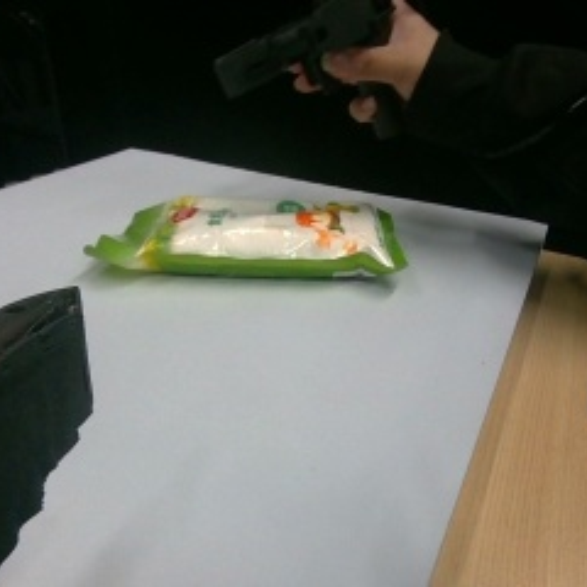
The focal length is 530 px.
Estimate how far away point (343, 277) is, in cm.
39.2
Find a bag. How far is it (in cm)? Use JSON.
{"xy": [262, 240], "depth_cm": 37.5}
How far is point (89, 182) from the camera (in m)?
0.569
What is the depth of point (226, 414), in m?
0.261
